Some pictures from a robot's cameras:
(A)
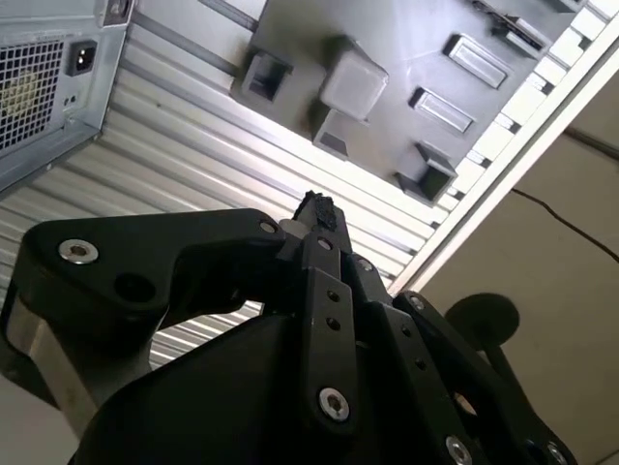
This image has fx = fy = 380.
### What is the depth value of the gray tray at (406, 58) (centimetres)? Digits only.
31.3

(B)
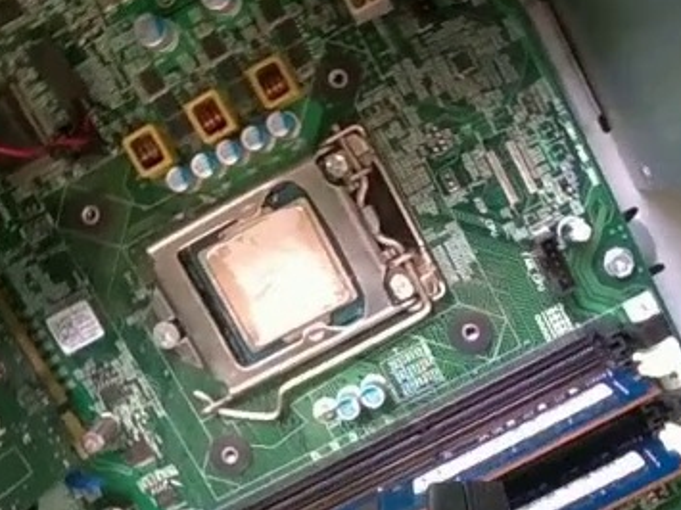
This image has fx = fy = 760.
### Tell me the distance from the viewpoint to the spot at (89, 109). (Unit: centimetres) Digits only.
20.6

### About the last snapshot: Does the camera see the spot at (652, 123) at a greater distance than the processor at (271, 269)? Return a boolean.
False

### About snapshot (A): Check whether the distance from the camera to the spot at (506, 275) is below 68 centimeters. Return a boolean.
False

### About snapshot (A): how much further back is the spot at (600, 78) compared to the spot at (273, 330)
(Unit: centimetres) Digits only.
24.4

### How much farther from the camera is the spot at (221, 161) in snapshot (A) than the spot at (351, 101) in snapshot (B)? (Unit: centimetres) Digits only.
17.0

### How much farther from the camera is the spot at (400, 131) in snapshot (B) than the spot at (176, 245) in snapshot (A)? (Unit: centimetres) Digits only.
11.6

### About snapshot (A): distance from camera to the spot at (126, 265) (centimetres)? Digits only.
7.2

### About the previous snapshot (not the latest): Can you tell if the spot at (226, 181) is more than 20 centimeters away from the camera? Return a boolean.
True

